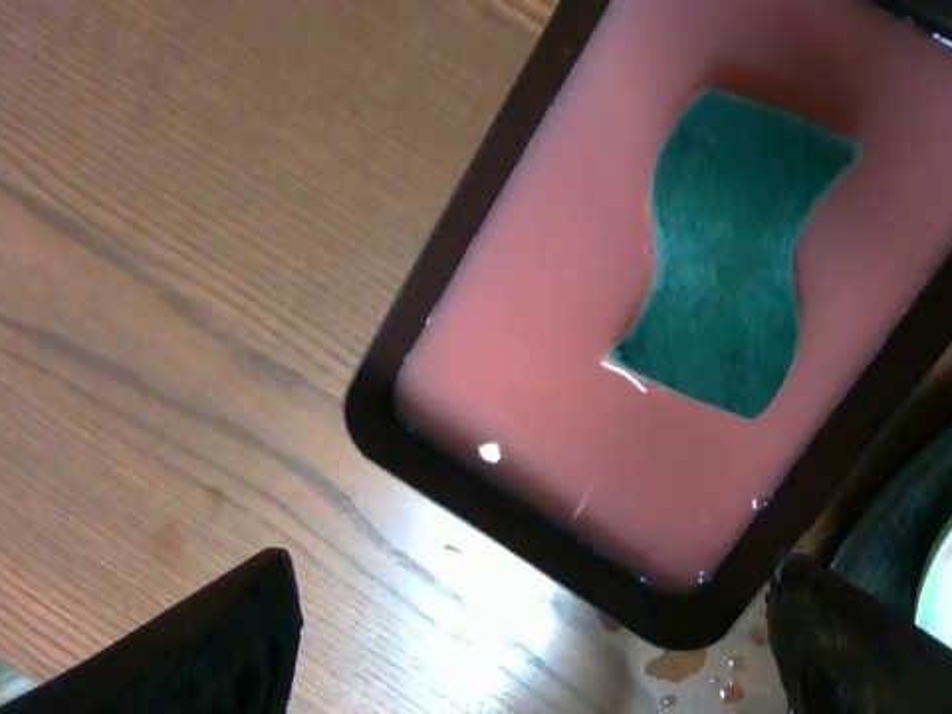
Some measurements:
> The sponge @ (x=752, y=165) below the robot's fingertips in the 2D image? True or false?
False
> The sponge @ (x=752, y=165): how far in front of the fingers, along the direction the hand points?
7.0 inches
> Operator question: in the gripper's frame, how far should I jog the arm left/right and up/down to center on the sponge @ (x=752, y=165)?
3.2 inches right, 1.2 inches up
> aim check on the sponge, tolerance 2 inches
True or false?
False
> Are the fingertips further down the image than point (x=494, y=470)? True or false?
True
